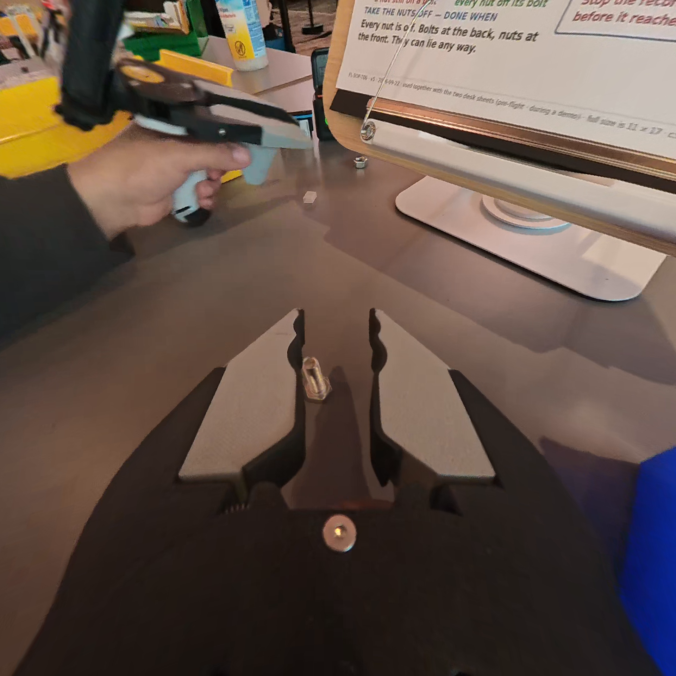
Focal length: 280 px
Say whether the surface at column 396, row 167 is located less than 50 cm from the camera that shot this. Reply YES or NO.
YES.
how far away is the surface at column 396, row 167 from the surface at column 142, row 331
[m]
~0.341 m.
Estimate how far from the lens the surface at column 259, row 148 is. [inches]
~10.5 in.
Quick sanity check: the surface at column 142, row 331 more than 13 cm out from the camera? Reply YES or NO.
YES.
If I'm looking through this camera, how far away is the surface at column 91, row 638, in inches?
~1.5 in.
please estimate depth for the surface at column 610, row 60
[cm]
~13.7 cm.
